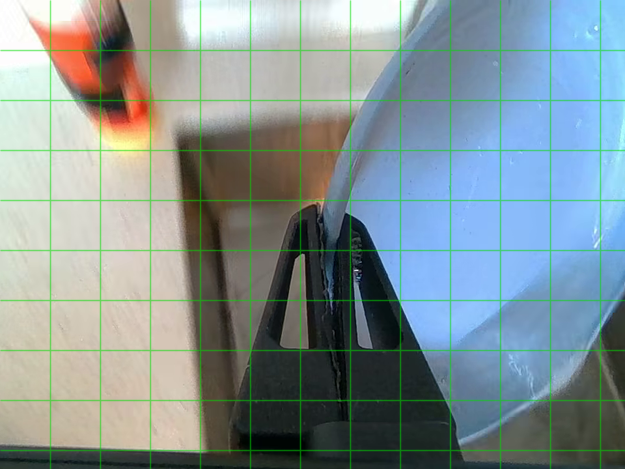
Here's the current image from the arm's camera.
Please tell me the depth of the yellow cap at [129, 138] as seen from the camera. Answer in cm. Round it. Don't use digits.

thirty-six centimetres

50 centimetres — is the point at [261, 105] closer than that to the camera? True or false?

true

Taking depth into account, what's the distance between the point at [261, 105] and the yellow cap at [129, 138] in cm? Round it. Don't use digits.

twelve centimetres

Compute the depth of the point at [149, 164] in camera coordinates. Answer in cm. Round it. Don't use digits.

thirty-six centimetres

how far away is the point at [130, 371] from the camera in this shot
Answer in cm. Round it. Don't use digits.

thirty centimetres

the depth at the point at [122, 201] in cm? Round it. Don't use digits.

thirty-five centimetres

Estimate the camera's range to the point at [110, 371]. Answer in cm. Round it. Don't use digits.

thirty centimetres

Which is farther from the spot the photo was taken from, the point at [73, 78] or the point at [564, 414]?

the point at [564, 414]

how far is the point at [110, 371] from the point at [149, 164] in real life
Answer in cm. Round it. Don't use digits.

seventeen centimetres

